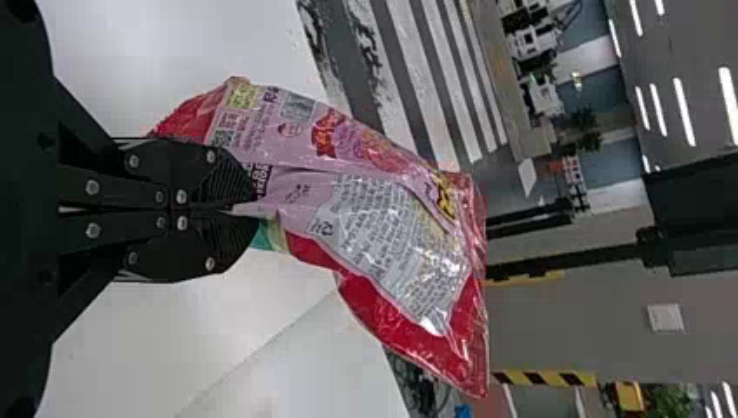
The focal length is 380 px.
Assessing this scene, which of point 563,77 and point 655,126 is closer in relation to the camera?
point 655,126

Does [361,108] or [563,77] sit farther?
[563,77]

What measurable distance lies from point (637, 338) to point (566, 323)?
1.033ft

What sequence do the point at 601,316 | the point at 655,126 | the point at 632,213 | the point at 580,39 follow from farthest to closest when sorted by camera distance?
the point at 580,39
the point at 655,126
the point at 632,213
the point at 601,316

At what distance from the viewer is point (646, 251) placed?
3.522 ft

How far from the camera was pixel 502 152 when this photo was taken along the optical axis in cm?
532.2

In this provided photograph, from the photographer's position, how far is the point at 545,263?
1.221 metres

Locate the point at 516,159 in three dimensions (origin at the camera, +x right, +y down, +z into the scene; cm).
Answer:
(228.3, -77.7, 610.8)

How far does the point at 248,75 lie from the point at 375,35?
7.878 ft

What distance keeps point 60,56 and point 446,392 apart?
230.0 centimetres

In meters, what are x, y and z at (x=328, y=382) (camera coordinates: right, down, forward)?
(-0.056, 0.210, 0.452)

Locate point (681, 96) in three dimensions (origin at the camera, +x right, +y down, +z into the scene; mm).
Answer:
(5257, -1900, 6426)

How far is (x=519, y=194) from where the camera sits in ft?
18.836

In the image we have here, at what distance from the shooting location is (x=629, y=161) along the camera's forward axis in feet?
40.951

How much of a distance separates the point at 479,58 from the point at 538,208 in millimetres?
3925

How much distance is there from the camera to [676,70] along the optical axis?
21.066ft

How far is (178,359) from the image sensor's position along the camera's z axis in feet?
0.922

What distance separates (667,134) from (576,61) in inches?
204.82

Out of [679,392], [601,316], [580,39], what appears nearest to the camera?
[601,316]

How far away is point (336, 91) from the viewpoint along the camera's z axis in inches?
78.38

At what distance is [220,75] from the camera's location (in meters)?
0.376

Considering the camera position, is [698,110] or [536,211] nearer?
[536,211]

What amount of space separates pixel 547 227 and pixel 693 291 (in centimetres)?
67.0
